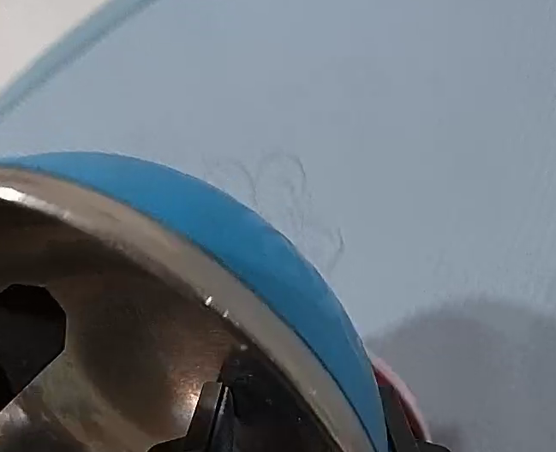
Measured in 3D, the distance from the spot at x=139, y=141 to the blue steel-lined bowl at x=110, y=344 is 25.0 cm.
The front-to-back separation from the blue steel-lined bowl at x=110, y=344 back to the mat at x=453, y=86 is 12.5 cm.
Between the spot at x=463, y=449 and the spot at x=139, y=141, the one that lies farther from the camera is the spot at x=139, y=141.
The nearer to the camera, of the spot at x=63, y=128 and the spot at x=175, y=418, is the spot at x=175, y=418.
